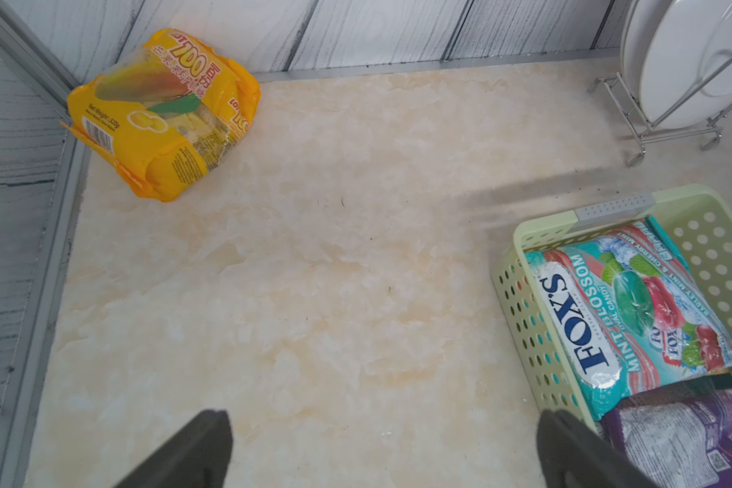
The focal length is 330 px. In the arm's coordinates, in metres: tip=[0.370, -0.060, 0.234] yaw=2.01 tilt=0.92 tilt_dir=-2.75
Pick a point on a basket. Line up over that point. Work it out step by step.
Basket: pixel (690, 224)
Spot straight below the gripper: (358, 408)
Error right in the picture ≈ 0.324 m
Error up in the picture ≈ 0.153 m
Picture right, in the arm's axes = (cos(yaw), sin(yaw)) = (cos(2.01), sin(2.01)) = (-0.425, 0.905)
Picture up, in the arm's axes = (-sin(yaw), cos(yaw)) = (-0.905, -0.425)
Move = error right * picture right + error up * picture up = 0.324 * (-0.425, 0.905) + 0.153 * (-0.905, -0.425) = (-0.276, 0.228) m
New position = tip + move = (0.370, -0.060) + (-0.276, 0.228) = (0.094, 0.168) m
Distance to move = sqrt((-0.276)^2 + 0.228^2) = 0.358 m
Lined up already (within 0.02 m)? 0.358 >= 0.02, so no
